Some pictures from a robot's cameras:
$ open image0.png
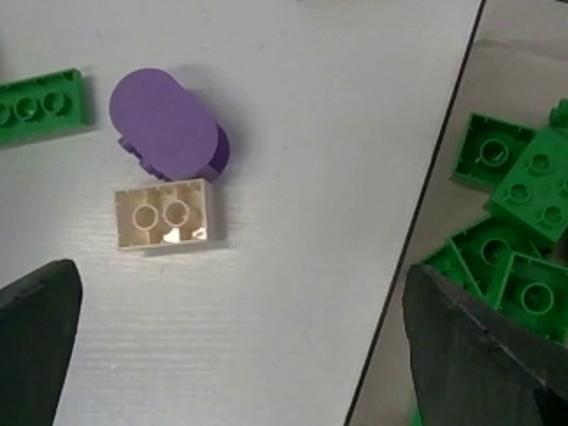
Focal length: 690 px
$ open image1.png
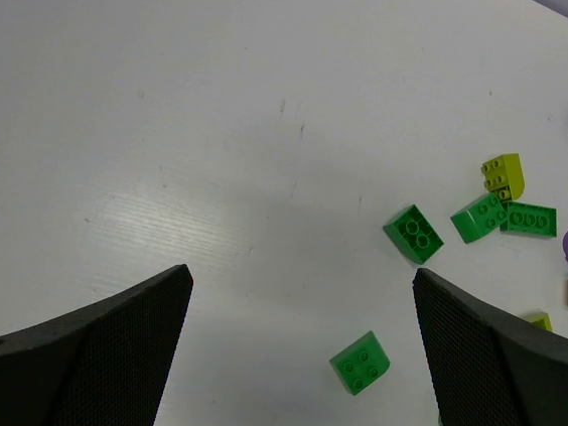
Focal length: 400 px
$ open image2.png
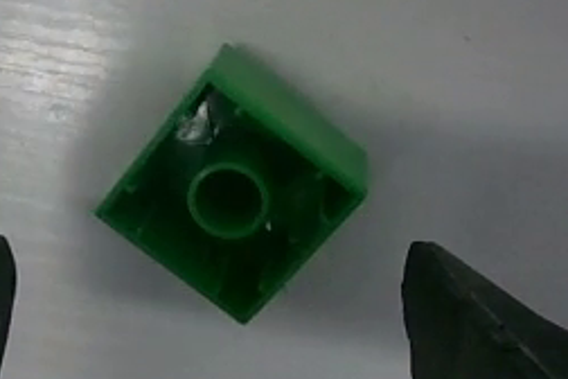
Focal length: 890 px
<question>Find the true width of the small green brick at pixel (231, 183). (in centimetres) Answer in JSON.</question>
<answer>{"estimate_cm": 3.2}</answer>
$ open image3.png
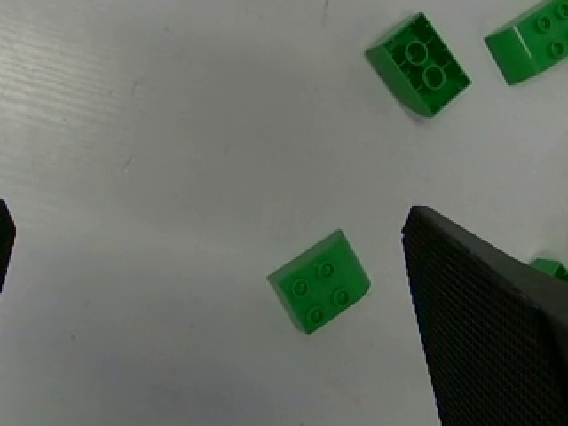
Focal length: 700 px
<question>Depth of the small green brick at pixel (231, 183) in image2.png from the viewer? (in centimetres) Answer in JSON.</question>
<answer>{"estimate_cm": 14.7}</answer>
